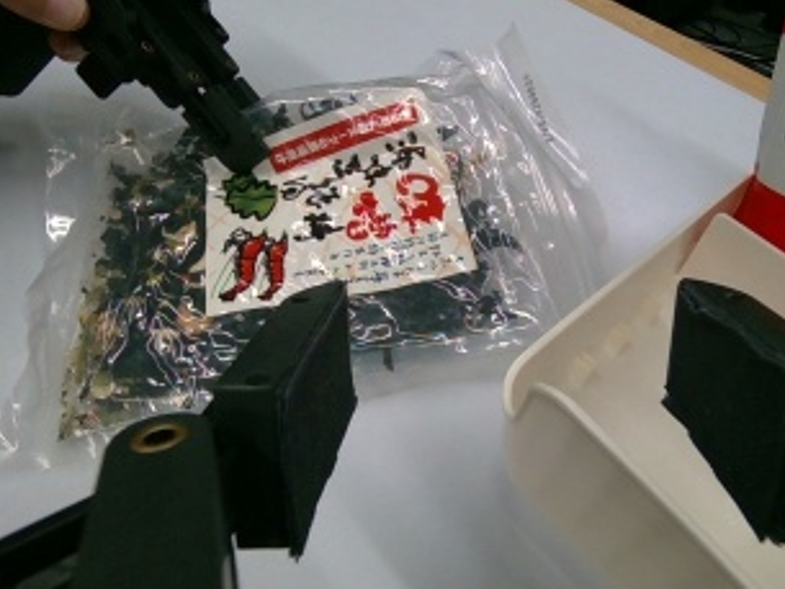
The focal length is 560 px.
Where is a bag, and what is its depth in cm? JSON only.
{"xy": [343, 217], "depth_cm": 27.6}
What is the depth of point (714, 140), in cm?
38.0
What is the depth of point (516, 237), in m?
0.295
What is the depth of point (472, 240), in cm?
28.3
